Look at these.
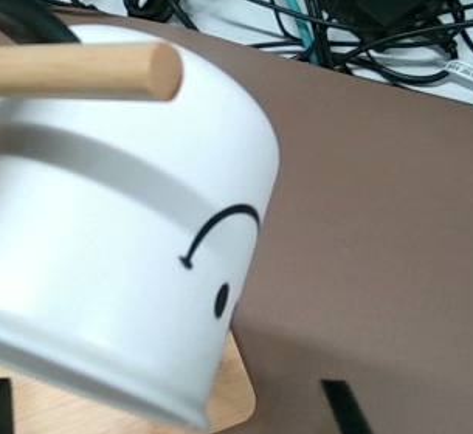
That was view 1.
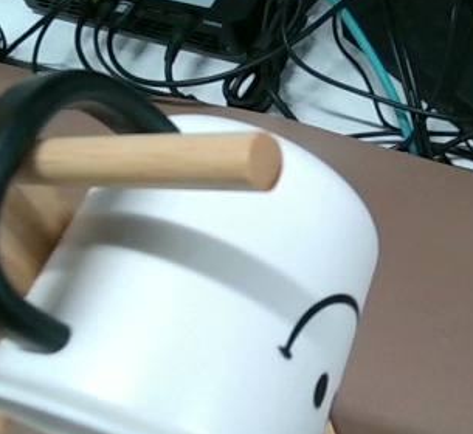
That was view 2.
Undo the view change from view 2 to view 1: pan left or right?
left
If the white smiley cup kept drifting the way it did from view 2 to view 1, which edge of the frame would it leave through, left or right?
left
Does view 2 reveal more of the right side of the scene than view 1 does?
no
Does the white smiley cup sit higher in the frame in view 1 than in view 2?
yes
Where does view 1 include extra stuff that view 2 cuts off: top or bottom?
bottom
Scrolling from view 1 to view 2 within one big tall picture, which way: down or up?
up
